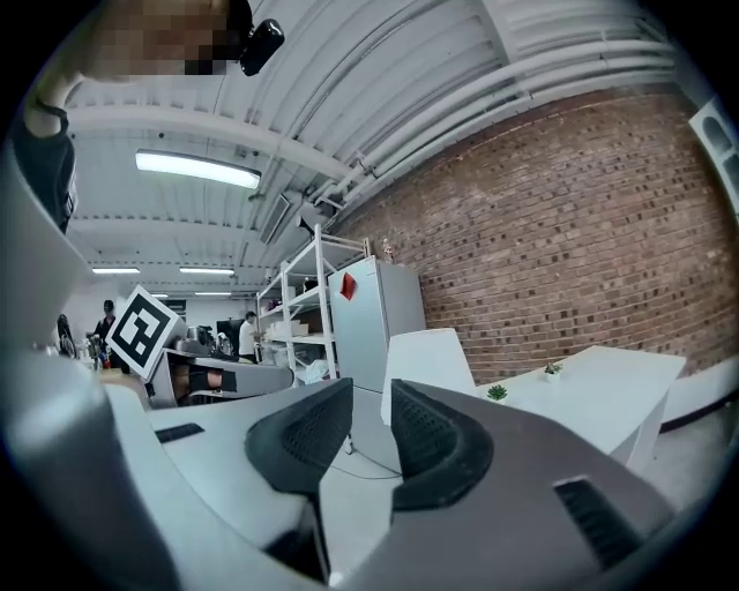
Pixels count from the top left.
> How far does the lamp located at [427, 354] sit from the spot at [306, 140]?
About 2189 mm apart.
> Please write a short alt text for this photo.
Fisheye view past a gripper's dark textured fingertips into a workshop-like room with a brick wall, white furniture and shelving.
> Along the viewing direction, how far away is the lamp located at [427, 354]?
About 326 mm.
> Tell which is farther away: the spot at [467, 378] or the spot at [306, 140].
The spot at [306, 140] is more distant.
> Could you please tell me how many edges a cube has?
Twelve edges
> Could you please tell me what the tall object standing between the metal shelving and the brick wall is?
It is a pale refrigerator with something red on its door.
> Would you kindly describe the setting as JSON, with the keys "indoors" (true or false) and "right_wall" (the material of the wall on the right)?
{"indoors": true, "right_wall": "brick"}
